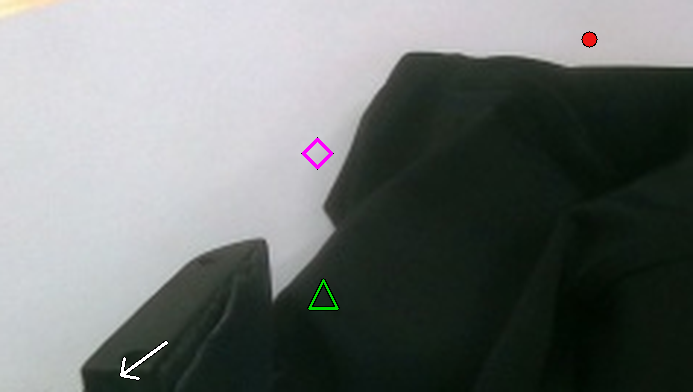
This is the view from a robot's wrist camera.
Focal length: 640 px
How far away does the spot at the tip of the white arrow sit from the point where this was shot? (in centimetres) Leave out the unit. 6.5
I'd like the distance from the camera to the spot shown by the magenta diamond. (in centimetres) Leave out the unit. 26.4
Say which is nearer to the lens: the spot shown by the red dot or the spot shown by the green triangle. spot shown by the green triangle
